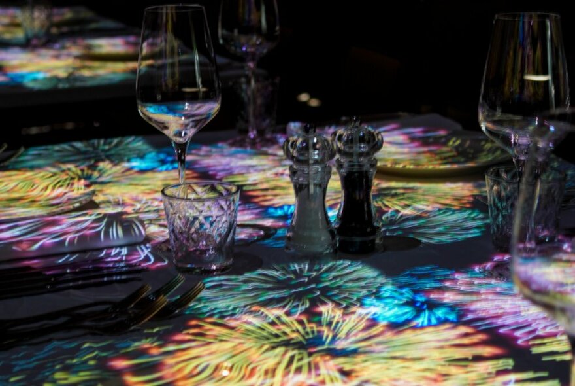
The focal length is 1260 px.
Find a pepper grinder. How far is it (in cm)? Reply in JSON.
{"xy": [357, 187], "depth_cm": 125.0}
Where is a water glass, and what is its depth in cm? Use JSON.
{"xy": [201, 224], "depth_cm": 117.5}
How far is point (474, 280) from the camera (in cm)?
116.0
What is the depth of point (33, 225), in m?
1.274
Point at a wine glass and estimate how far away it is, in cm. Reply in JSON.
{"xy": [178, 74], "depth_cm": 124.6}
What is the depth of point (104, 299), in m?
1.131
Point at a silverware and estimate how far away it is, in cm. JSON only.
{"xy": [180, 301], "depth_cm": 111.3}
